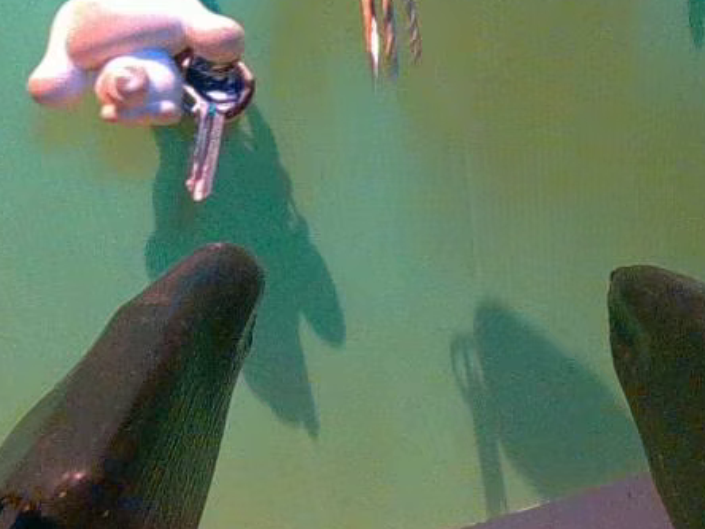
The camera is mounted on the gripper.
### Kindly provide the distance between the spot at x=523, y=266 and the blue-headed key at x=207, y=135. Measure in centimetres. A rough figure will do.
13

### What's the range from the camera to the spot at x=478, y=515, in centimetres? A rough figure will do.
30

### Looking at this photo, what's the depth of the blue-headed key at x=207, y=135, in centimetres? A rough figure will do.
16

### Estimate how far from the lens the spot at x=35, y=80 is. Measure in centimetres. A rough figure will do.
14

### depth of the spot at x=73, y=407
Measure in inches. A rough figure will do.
3

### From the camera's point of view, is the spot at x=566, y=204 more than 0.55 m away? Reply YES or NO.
NO.

